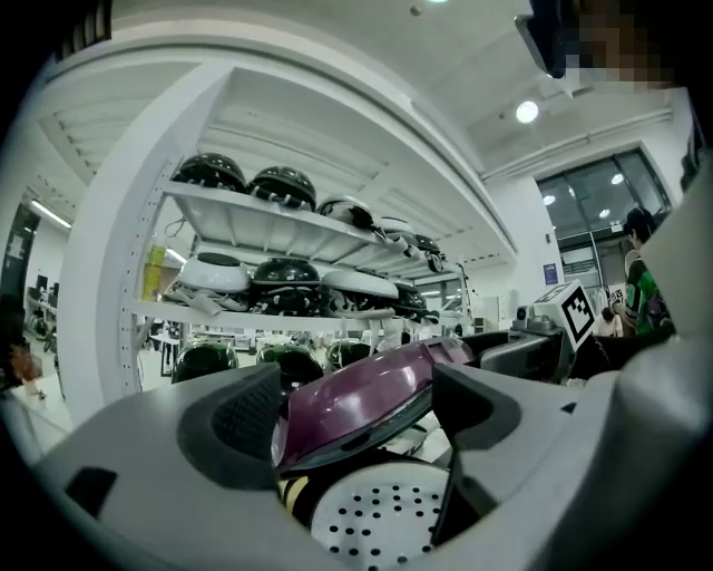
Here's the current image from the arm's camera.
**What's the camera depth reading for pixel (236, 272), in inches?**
Looks like 21.6 inches.

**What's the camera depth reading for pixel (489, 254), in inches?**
Looks like 138.8 inches.

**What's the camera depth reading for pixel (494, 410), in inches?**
Looks like 1.9 inches.

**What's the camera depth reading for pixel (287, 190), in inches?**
Looks like 22.1 inches.

